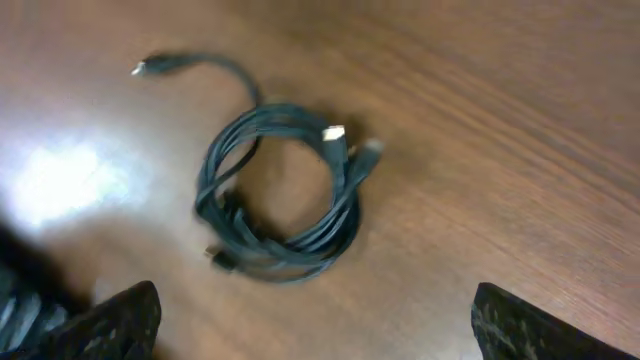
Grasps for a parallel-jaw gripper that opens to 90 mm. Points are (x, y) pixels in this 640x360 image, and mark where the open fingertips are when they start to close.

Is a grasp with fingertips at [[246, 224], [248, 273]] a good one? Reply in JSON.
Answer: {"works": false, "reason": "finger_hits_object"}

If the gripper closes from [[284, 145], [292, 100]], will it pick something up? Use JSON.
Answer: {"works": true}

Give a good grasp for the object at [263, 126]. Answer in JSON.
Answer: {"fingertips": [[305, 197], [385, 211]]}

